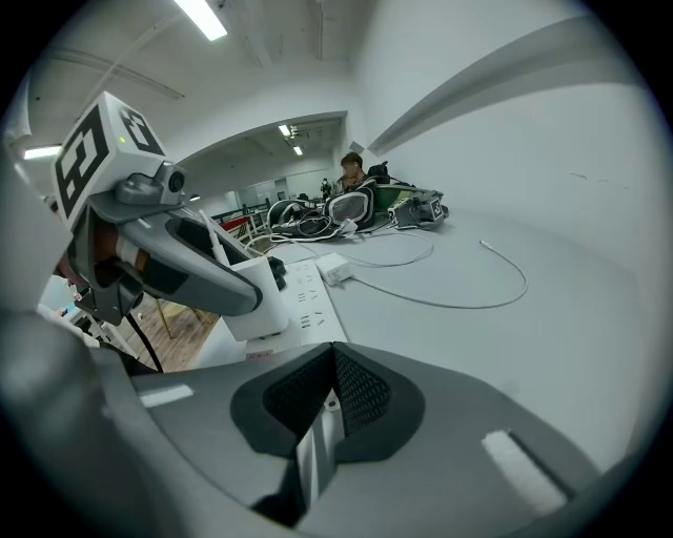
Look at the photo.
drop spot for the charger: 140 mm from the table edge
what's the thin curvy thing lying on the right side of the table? a white cable
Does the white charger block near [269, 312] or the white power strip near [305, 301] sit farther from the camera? the white power strip
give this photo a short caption robot grippers at a cluttered white table
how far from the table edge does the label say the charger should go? 140 mm
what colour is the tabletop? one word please white
